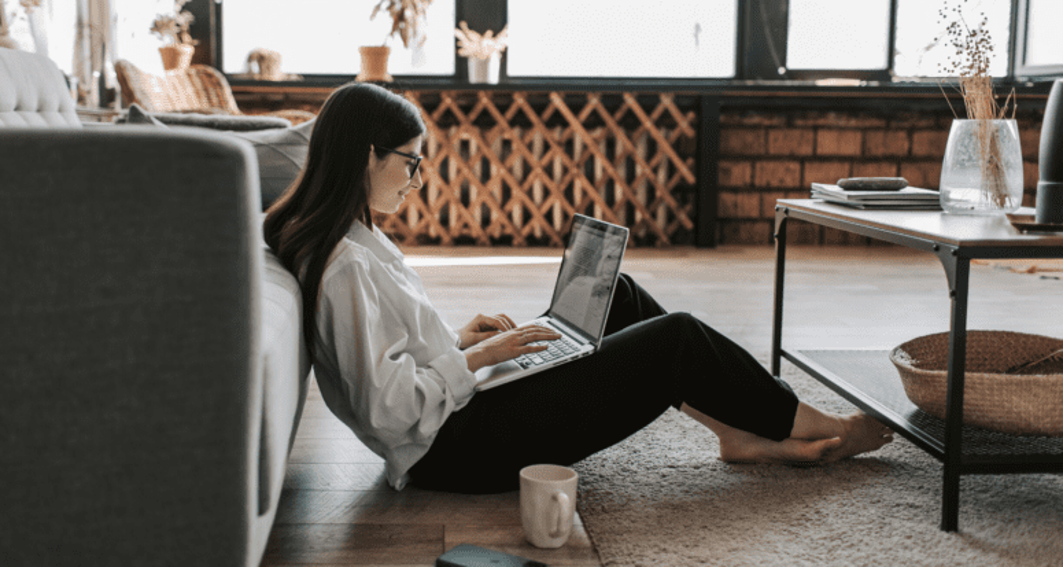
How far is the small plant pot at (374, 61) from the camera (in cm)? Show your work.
Edges: (374, 45), (374, 82)
Actual size ≈ 15.9 cm
Size in the image = 82 - 45 = 37 px
Focal length ≈ 890 px
Depth = focal length × actual size / size in the image = 890 × 15.9 / 37 = 382.5 cm
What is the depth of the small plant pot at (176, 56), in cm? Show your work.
Edges: (158, 50), (194, 50)
Actual size ≈ 15.6 cm
Size in the image = 194 - 158 = 36 px
Depth = focal length × actual size / size in the image = 890 × 15.6 / 36 = 385.7 cm
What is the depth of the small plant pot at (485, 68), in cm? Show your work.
Edges: (467, 68), (500, 68)
Actual size ≈ 14.6 cm
Size in the image = 500 - 467 = 33 px
Depth = focal length × actual size / size in the image = 890 × 14.6 / 33 = 393.8 cm
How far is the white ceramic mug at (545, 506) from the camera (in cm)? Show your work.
Edges: (548, 464), (548, 549)
Actual size ≈ 9.7 cm
Size in the image = 549 - 464 = 85 px
Depth = focal length × actual size / size in the image = 890 × 9.7 / 85 = 101.6 cm
